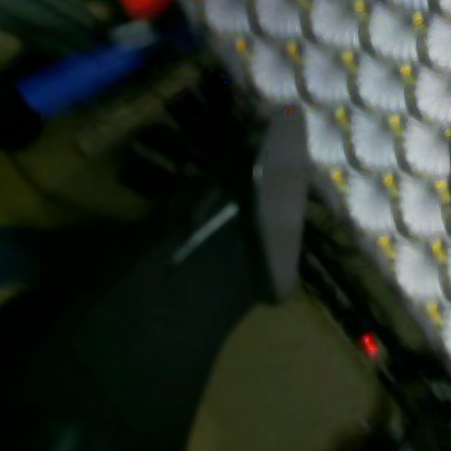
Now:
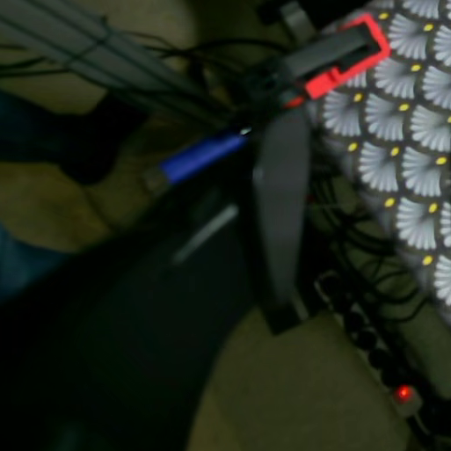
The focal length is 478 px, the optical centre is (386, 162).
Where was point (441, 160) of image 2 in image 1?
[349, 56]
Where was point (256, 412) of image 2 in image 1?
[217, 372]
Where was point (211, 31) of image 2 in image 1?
out of view
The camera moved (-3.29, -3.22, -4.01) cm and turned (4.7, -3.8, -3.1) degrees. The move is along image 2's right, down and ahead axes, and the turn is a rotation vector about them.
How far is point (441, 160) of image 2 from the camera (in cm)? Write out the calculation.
Match in image 1: (349, 56)
Lens distortion: small
Without the rotation = (349, 56) rotated by (-4.7, 3.8, 3.1) degrees = (386, 96)
Parallax in y = 96 - 160 = -64 px
Pixels from centre = 96 - 162 = -66 px
Depth = (focal length * move down - pixels from centre * move ahead) / parallax = (478 * (-3.22) - (-66) * (-4.01)) / (-64) = (-1539.16 - 264.66) / (-64) = -1803.82 / (-64) = 28.2 cm
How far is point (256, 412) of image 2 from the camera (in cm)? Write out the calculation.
Match in image 1: (217, 372)
Lens distortion: small
Without the rotation = (217, 372) rotated by (-4.7, 3.8, 3.1) degrees = (234, 406)
Parallax in x = 234 - 256 = -22 px
Pixels from centre = 234 - 386 = -152 px
Depth = (focal length * move right - pixels from centre * move ahead) / parallax = (478 * (-3.29) - (-152) * (-4.01)) / (-22) = (-1572.62 - 609.52) / (-22) = -2182.14 / (-22) = 99.2 cm
